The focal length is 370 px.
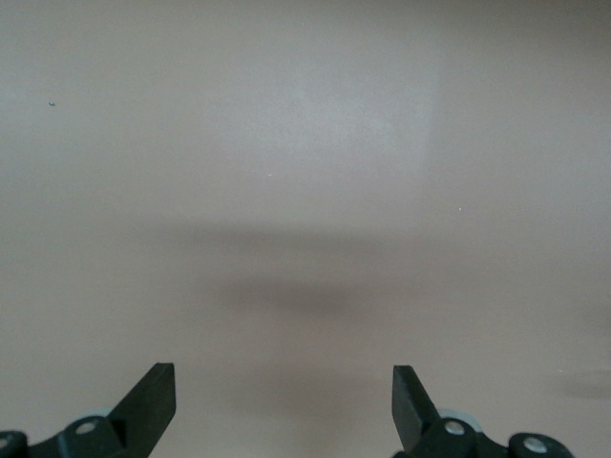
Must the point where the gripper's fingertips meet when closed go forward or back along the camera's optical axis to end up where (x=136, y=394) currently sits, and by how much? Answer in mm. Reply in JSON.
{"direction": "back", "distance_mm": 42}

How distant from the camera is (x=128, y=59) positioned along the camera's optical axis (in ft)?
1.641

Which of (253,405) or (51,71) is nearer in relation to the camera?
(51,71)

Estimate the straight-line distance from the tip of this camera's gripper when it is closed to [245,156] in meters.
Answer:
0.404

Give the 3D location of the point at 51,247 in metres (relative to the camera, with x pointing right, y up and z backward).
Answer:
(-0.384, -0.022, -0.547)

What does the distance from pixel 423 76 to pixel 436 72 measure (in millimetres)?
19

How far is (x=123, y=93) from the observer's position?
19.99 inches

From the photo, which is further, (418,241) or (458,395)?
(458,395)

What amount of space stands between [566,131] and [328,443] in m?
0.594

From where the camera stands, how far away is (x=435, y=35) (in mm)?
493

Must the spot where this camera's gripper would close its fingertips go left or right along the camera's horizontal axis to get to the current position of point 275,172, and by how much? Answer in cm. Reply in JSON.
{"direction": "left", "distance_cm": 3.7}

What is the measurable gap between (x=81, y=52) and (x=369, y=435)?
0.713 meters

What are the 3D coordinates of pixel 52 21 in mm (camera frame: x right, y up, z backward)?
(-343, 283, -492)

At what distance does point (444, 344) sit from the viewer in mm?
571

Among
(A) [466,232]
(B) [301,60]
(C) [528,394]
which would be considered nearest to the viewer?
(B) [301,60]

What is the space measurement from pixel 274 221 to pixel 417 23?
0.332 meters

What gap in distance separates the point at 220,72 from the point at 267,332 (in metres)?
0.383

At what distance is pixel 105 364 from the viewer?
1.901 ft

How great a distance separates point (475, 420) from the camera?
592 mm

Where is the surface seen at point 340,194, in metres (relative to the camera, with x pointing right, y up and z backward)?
(0.046, 0.056, -0.531)

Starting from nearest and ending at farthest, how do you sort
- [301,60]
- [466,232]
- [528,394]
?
[301,60], [466,232], [528,394]

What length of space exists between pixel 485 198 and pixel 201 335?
1.541ft

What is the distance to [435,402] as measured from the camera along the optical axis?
587 millimetres

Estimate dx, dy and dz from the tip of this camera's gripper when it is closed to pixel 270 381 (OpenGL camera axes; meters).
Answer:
(-0.049, -0.172, -0.419)

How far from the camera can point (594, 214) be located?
0.534 m

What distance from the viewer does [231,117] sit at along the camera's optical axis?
51.3cm

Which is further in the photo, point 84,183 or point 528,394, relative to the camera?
point 528,394
